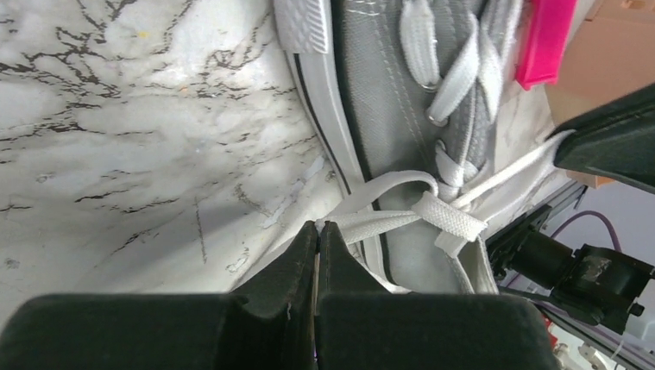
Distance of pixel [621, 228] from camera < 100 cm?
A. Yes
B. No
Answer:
A.
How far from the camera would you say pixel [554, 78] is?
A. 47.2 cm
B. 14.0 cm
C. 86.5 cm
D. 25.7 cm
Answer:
D.
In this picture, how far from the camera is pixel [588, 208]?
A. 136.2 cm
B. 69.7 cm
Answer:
B.
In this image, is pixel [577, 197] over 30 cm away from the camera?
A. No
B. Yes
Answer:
B.
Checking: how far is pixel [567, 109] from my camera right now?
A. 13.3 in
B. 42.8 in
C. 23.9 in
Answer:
A.
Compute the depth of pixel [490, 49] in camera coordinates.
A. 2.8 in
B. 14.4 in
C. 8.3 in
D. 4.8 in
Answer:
D.
